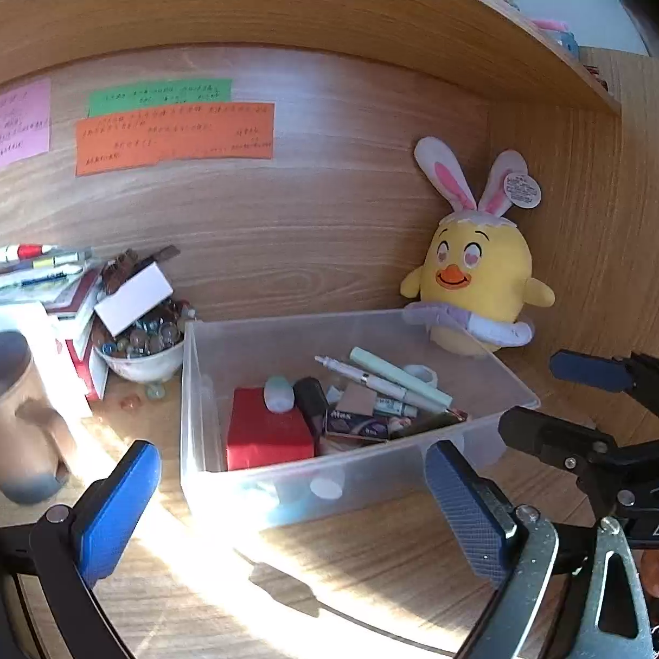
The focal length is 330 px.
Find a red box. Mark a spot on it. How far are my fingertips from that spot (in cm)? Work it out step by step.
Where the fingertips would meet: at (293, 438), depth ≈ 13.1 cm
Red box: at (261, 436), depth ≈ 21.2 cm
Ahead = object depth - fingertip depth = 21.2 - 13.1 = 8.1 cm
Right of the fingertips ≈ -2.1 cm
Down from the fingertips ≈ 2.1 cm
Straight-line distance = √(ahead² + right² + down²) = √(8.1² + (-2.1)² + 2.1²) = 8.6 cm
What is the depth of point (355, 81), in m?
0.280
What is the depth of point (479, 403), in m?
0.281
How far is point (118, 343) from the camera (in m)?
0.279
